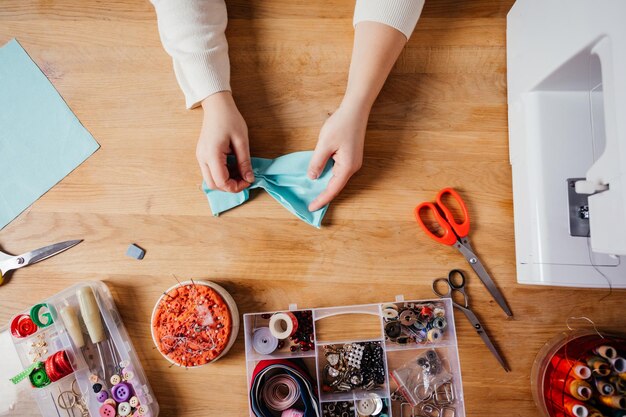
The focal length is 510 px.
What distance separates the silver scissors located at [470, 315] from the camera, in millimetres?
about 747 mm
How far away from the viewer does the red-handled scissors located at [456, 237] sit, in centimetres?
about 75.7 cm
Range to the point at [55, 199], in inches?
about 31.5 in
